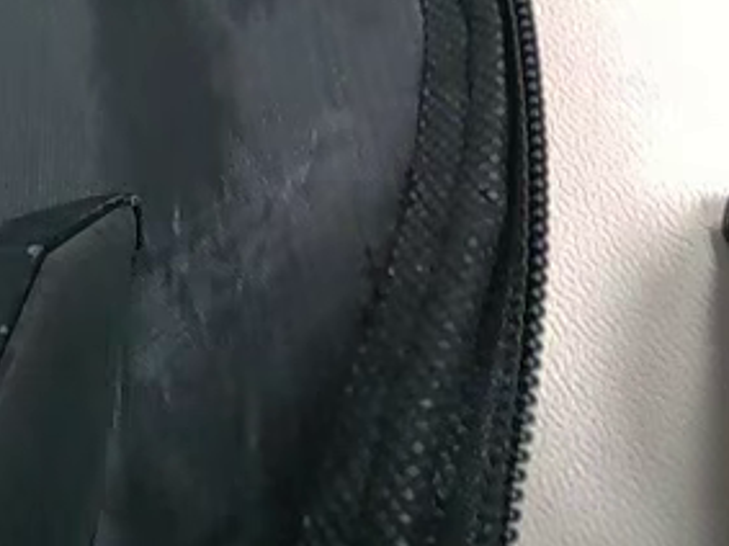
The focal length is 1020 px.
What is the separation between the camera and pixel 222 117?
0.11 m

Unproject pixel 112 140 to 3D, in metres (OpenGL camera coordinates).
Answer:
(-0.029, 0.015, -0.114)

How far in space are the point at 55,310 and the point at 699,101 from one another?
0.08 meters

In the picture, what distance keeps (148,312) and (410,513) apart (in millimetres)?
35

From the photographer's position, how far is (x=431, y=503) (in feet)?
0.28

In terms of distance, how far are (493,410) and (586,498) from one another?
1.5 cm

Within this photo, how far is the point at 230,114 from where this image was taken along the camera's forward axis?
0.11m

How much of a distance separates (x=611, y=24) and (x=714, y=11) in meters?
0.01

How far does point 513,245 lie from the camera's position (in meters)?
0.10

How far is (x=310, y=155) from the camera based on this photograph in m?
0.11

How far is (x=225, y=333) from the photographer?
10.1cm

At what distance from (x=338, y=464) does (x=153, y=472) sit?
0.02m

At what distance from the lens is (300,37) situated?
4.49 inches

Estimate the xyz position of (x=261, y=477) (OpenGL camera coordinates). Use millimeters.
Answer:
(-9, -18, -94)

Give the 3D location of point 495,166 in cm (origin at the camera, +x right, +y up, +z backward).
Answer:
(1.3, 1.1, -10.3)

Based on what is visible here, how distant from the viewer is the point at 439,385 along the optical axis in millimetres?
90

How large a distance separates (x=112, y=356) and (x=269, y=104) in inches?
1.39

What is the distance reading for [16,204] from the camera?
11.2 centimetres
